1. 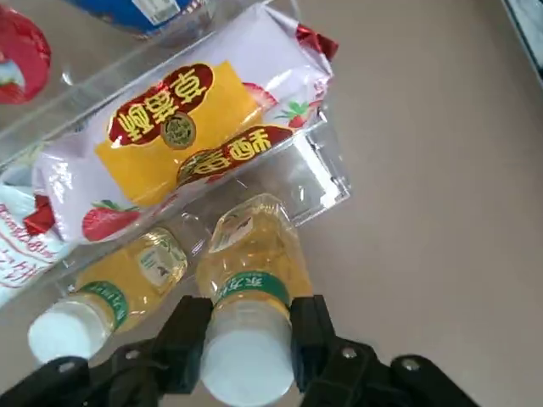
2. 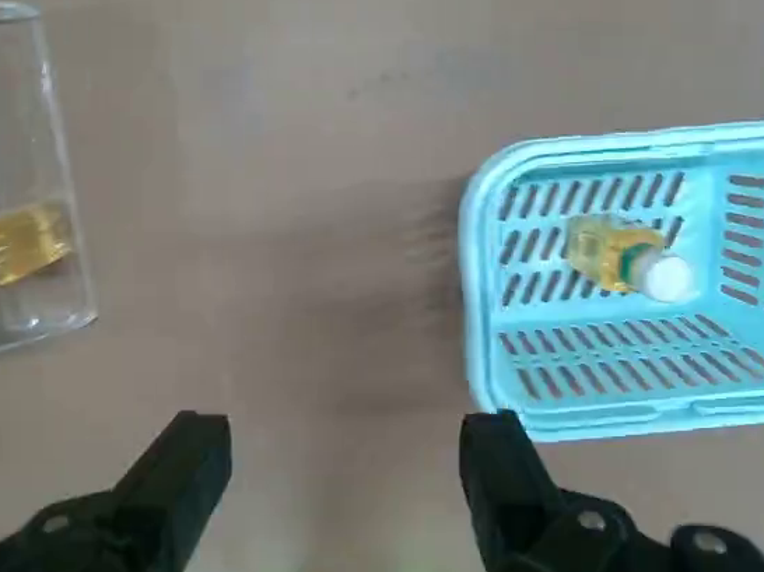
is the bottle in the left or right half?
right
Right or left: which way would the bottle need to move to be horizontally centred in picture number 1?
right
